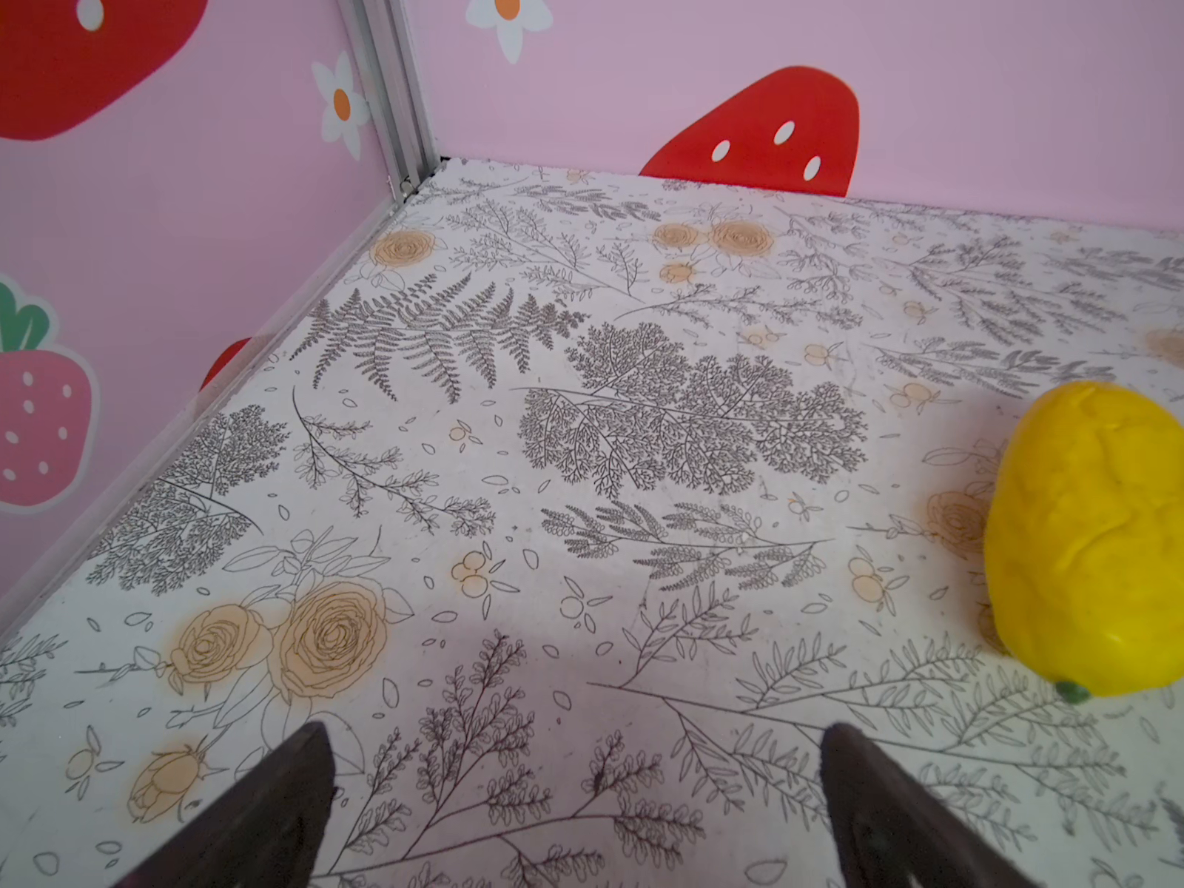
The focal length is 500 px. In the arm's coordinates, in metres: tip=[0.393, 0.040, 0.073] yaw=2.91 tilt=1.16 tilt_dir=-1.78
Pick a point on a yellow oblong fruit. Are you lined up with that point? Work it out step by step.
Yellow oblong fruit: pixel (1101, 547)
Spot straight below the gripper: (589, 800)
Offset right in the picture ≈ 0.146 m
Offset up in the picture ≈ 0.049 m
Picture right, in the arm's axes = (cos(yaw), sin(yaw)) = (cos(2.91), sin(2.91)) = (-0.973, 0.230)
Picture up, in the arm's axes = (-sin(yaw), cos(yaw)) = (-0.230, -0.973)
Move = offset right * picture right + offset up * picture up = 0.146 * (-0.973, 0.230) + 0.049 * (-0.230, -0.973) = (-0.153, -0.014) m
Target = tip + move = (0.393, 0.040) + (-0.153, -0.014) = (0.240, 0.026) m
Length of the move = sqrt((-0.153)^2 + (-0.014)^2) = 0.154 m
Lined up (within 0.02 m)? 0.154 >= 0.02, so no
